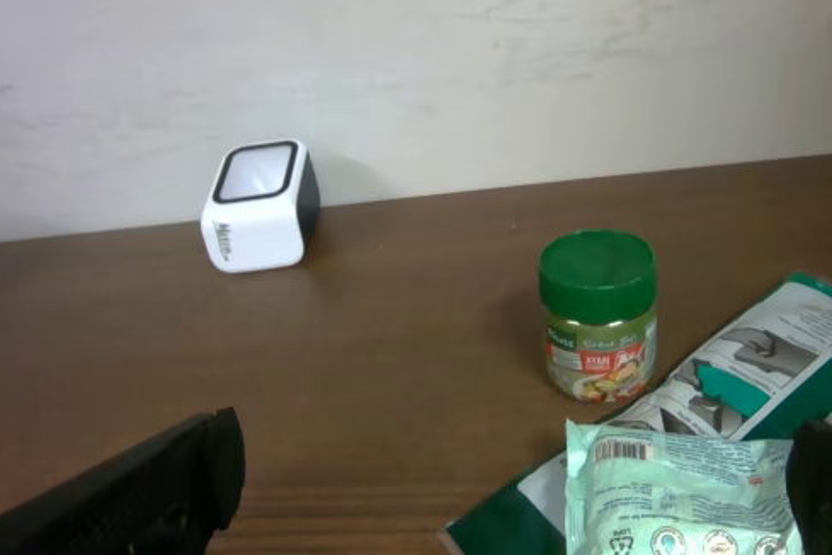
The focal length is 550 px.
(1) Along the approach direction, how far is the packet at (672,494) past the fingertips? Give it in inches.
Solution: about 3.6 in
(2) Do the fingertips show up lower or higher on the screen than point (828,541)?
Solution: higher
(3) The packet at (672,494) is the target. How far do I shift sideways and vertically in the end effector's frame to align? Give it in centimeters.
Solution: right by 7.0 cm; down by 11.4 cm
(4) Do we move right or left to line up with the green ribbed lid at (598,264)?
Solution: right
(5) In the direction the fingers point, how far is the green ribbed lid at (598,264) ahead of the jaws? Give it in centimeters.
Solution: about 19.8 cm
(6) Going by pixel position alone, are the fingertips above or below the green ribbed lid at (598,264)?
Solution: below
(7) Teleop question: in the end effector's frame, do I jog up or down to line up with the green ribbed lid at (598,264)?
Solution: down
